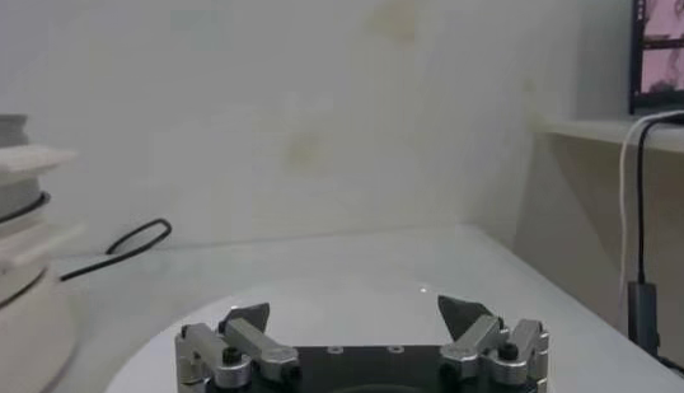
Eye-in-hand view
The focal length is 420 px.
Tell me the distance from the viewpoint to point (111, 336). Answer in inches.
Roughly 16.5 inches.
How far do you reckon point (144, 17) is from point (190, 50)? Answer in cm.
Somewhere around 7.4 centimeters.
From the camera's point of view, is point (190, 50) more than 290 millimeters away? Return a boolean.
true
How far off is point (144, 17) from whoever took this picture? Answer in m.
Close to 0.594 meters.
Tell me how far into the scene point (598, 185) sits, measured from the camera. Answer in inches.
Around 27.8 inches.
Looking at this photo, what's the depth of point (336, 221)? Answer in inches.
That's 26.9 inches.
